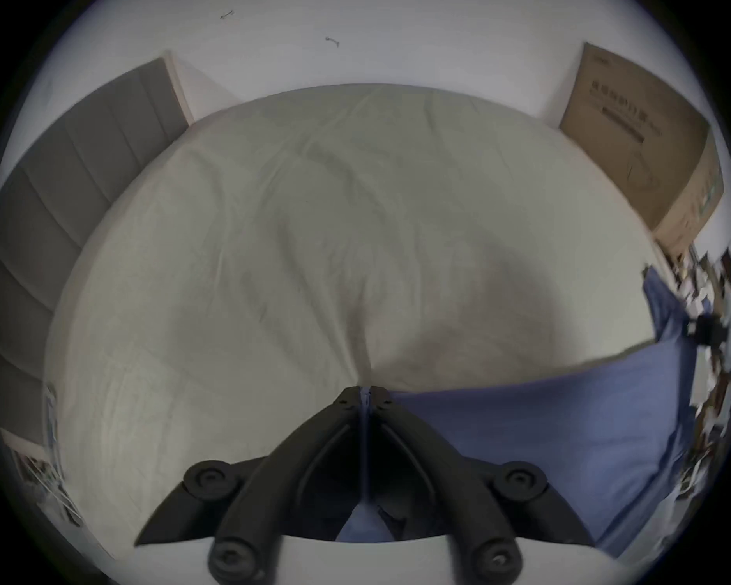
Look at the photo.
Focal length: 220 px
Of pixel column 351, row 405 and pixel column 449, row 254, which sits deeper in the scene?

pixel column 449, row 254

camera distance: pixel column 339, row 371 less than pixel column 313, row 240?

yes

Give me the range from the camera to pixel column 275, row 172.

~218mm

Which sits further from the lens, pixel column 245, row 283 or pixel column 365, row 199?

pixel column 365, row 199

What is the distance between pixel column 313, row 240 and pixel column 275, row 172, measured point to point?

~127mm

